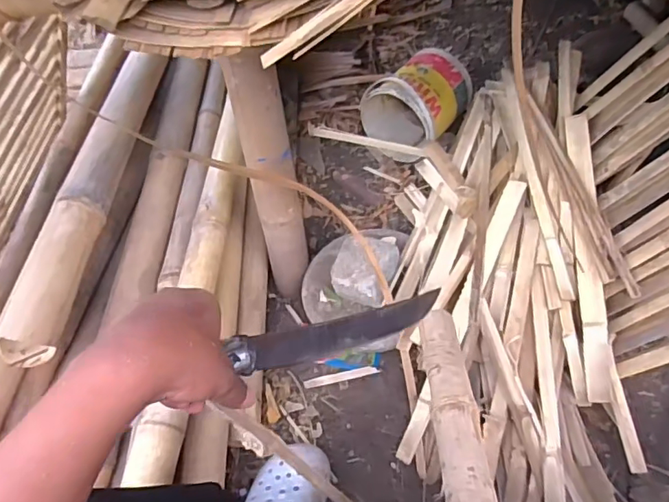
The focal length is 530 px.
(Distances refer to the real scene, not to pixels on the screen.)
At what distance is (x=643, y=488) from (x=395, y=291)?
46.7 centimetres

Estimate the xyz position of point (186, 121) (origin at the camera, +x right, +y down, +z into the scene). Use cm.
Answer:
(-30.5, -26.7, 109.6)

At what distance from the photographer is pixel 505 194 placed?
2.942ft

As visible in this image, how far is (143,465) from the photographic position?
0.69 metres

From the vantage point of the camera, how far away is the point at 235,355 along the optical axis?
0.41 metres

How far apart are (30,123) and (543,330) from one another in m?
0.98

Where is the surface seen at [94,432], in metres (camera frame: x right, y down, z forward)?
(-0.128, 0.097, 0.284)

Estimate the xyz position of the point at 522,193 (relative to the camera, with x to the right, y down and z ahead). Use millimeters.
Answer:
(313, -95, 886)

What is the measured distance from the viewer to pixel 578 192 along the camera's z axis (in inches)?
34.20

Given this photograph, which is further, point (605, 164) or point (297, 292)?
point (297, 292)

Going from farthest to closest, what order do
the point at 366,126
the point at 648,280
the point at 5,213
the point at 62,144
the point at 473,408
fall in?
the point at 366,126
the point at 62,144
the point at 5,213
the point at 648,280
the point at 473,408

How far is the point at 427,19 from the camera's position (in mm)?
1491

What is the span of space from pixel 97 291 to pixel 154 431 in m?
0.37

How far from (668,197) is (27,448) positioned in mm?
841

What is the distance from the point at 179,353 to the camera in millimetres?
320

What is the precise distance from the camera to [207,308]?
374 millimetres

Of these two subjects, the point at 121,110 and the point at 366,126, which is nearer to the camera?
the point at 121,110

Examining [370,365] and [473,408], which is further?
[370,365]

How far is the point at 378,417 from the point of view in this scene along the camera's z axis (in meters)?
0.89

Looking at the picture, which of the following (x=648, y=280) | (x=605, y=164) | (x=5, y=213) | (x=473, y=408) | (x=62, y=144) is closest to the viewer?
(x=473, y=408)

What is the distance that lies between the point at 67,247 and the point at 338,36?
98.9 cm

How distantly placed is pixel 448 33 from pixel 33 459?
1.44m

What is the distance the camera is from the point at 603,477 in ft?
2.49
